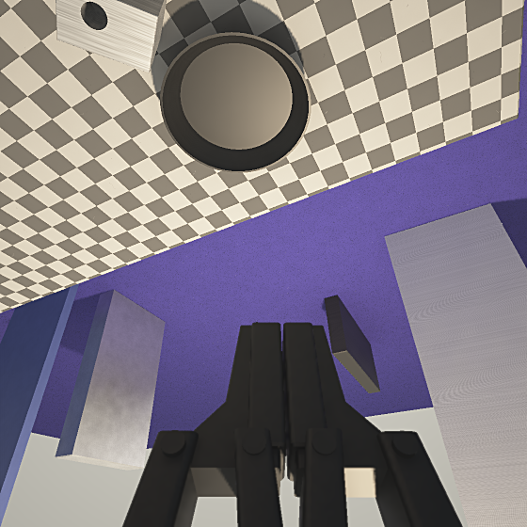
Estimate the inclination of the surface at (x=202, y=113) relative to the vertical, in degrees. Approximately 90 degrees
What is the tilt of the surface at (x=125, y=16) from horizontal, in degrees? Approximately 0 degrees
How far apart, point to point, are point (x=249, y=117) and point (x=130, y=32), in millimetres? Approximately 134 mm
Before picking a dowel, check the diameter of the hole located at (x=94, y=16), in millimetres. Approximately 16 mm
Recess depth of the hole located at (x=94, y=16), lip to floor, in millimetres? Approximately 24 mm
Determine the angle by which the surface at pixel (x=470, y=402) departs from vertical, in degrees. Approximately 0 degrees
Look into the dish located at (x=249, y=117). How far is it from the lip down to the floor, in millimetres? Approximately 19 mm
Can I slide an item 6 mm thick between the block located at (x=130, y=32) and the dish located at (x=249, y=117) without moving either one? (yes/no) Yes
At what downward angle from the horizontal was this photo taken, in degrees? Approximately 37 degrees
